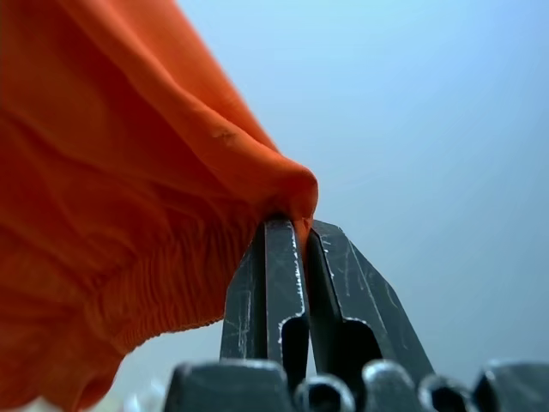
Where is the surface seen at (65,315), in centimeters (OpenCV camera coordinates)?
(-8.6, 4.7, 14.1)

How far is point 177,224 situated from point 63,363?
0.087 metres

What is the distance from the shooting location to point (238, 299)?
6.5cm

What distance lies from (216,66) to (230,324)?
0.067 m

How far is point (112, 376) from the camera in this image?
0.462 ft

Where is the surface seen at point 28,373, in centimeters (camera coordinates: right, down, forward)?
(-10.4, 7.3, 14.4)

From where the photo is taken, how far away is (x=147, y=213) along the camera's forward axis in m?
0.116

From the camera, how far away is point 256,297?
0.214ft

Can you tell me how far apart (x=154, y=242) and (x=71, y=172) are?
0.121 feet

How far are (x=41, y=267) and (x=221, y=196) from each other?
0.286 feet

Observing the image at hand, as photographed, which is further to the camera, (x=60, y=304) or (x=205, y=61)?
(x=60, y=304)

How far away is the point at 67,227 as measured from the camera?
125 mm

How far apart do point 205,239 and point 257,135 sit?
38 mm

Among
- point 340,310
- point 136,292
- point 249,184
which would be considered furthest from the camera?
point 136,292

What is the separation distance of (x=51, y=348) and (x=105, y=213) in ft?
0.236

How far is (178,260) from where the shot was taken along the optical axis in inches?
4.47

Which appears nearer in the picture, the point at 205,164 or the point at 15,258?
the point at 205,164

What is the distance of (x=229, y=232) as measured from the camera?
104mm

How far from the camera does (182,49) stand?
8.8 cm

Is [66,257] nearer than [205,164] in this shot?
No

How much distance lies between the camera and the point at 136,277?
0.123 metres

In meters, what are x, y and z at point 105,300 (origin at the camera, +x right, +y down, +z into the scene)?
(-0.063, 0.037, 0.130)

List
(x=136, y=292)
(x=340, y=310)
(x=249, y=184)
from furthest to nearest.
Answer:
(x=136, y=292), (x=249, y=184), (x=340, y=310)
